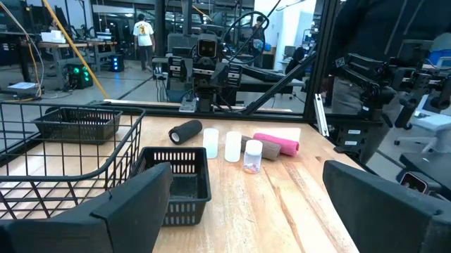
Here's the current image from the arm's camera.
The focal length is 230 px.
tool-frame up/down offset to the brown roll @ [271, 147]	down: 15.8 centimeters
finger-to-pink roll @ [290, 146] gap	44.1 centimeters
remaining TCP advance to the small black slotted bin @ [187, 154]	28.3 centimeters
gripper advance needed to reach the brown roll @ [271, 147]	36.8 centimeters
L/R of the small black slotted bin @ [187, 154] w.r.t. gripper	left
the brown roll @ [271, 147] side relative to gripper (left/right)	right
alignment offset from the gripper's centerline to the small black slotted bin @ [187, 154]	left: 8.6 centimeters, down: 13.4 centimeters
